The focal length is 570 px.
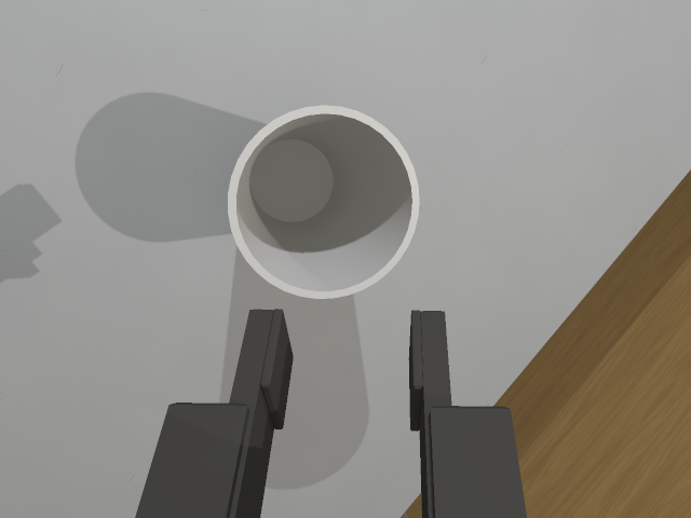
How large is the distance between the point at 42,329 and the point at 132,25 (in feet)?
0.531

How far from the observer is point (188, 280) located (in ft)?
1.036

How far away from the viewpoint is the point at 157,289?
0.313m

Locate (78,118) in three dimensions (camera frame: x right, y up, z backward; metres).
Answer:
(-0.131, 0.069, -0.287)

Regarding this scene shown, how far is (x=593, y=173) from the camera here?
0.356m

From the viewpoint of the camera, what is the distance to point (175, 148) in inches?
11.79

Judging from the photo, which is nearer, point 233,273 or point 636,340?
point 233,273

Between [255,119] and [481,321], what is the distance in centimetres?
18.7

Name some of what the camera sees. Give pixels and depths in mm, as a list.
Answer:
- cup [323, 202]: 318 mm

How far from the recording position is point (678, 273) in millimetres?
725

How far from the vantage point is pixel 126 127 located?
29.3cm

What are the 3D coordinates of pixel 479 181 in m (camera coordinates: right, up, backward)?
(0.082, 0.047, -0.340)

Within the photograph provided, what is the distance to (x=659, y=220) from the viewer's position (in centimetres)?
81.6

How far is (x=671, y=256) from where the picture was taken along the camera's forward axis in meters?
0.755

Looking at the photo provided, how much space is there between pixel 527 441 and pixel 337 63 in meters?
0.618

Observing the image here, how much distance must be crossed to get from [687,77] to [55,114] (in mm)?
374

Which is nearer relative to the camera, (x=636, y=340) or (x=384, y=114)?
(x=384, y=114)
